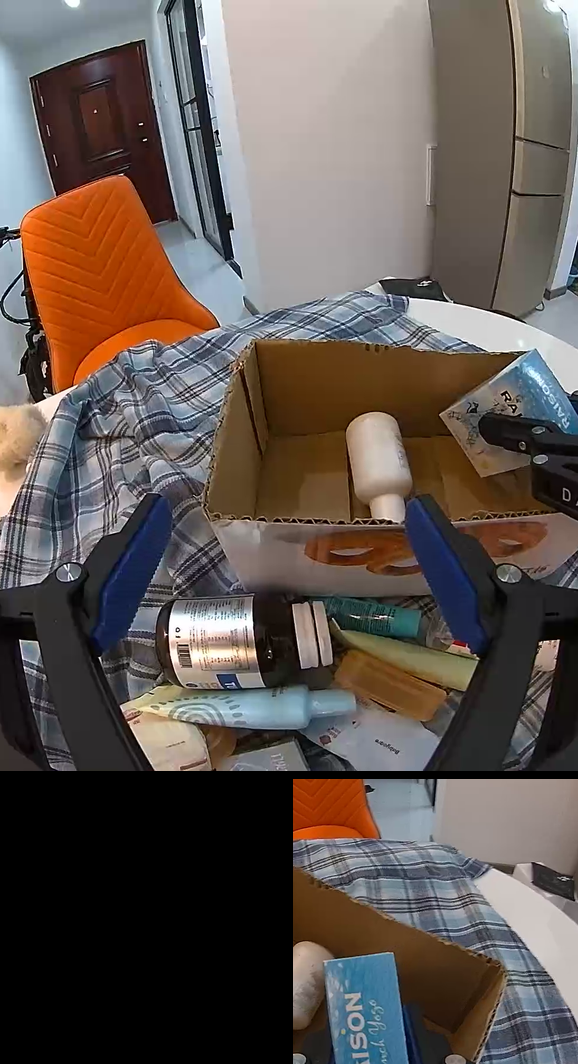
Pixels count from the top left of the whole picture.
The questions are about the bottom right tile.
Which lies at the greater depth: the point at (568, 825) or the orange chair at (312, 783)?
The point at (568, 825) is the farther one.
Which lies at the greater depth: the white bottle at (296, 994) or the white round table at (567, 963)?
The white round table is the farther one.
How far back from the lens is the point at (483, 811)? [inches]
The camera is 55.5 in from the point at (483, 811).
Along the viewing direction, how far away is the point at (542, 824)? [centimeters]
Close to 146.5 cm.
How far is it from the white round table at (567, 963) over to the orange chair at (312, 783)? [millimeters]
I get 990 mm.
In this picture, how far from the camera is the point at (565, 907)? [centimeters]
I'd say 156.0 cm.
